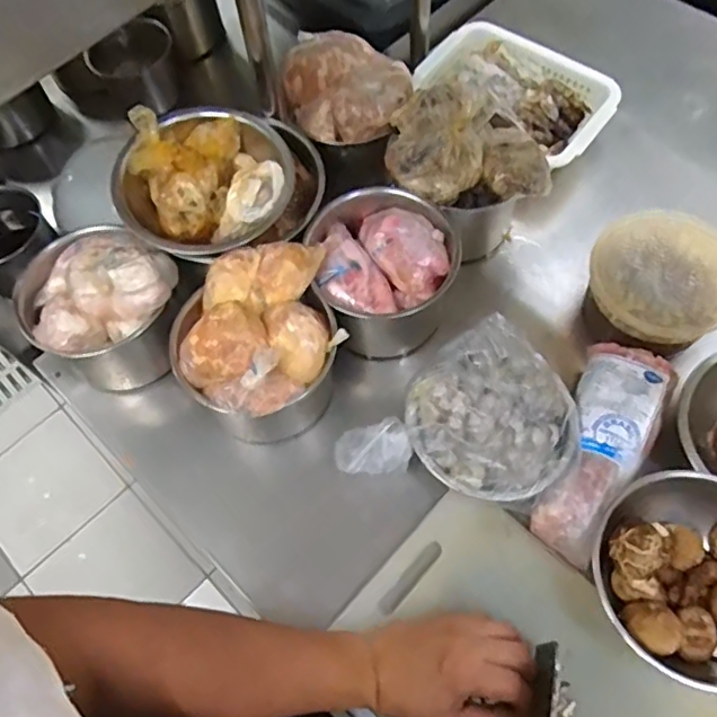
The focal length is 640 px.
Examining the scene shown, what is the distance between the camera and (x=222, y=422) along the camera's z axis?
0.65 meters

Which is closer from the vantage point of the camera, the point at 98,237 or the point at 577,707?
the point at 577,707

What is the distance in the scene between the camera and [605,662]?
1.797 feet

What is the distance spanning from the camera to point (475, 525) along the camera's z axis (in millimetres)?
604

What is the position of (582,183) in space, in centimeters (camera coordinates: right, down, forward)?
(28.2, -22.1, 80.3)

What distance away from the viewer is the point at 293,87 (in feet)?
2.48

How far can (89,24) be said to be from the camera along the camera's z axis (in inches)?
20.57

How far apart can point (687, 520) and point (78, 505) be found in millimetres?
1453

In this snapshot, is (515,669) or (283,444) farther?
(283,444)

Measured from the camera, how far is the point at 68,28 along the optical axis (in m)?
0.51

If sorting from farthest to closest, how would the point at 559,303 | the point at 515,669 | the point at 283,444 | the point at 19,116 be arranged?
1. the point at 19,116
2. the point at 559,303
3. the point at 283,444
4. the point at 515,669

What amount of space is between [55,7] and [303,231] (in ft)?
0.90

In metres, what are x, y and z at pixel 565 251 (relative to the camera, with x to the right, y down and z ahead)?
(0.249, -0.128, 0.767)

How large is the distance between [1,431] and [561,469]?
1.54 m

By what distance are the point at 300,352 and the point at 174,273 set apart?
0.565 ft

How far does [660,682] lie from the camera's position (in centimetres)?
54.1

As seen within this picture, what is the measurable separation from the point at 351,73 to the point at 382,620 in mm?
578

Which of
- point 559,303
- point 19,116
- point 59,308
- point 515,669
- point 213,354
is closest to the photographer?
point 515,669

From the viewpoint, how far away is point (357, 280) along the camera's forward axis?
639mm

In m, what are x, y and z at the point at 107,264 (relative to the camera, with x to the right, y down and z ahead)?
(-0.240, -0.090, 0.609)

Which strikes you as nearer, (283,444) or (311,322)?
(311,322)

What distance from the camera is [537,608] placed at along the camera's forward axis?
56.7cm

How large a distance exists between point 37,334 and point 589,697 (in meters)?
0.58
